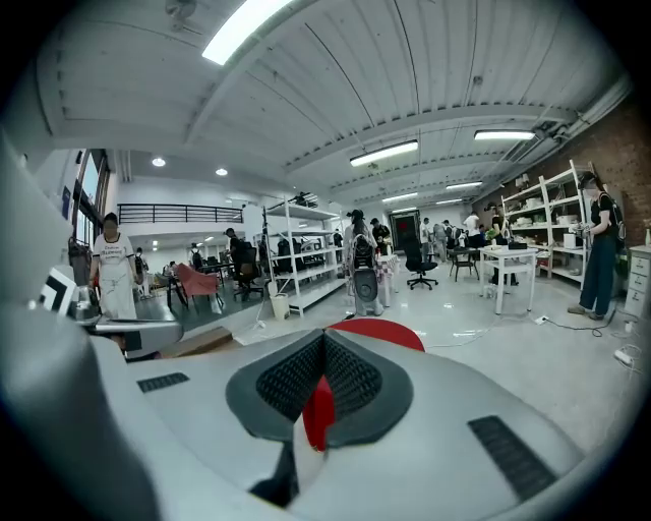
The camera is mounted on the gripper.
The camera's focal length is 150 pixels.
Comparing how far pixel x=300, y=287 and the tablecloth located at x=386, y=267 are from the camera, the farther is pixel x=300, y=287.
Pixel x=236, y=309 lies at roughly 2.1 m from the camera.
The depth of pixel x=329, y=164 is 3.0 m.
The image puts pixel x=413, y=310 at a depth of 1.9 m.
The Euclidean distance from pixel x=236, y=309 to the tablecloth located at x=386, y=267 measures 2.3 m.
